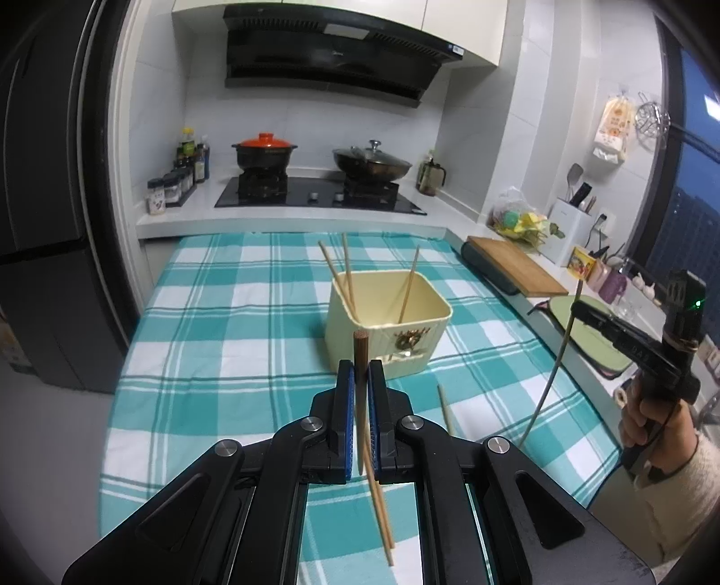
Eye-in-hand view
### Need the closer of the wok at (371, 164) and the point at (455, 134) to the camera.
wok at (371, 164)

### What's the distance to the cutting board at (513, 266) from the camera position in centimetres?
71

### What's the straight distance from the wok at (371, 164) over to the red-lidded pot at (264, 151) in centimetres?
38

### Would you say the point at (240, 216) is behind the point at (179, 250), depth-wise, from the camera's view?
yes

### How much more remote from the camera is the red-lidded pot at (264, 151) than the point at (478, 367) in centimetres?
35

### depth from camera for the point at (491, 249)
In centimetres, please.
79

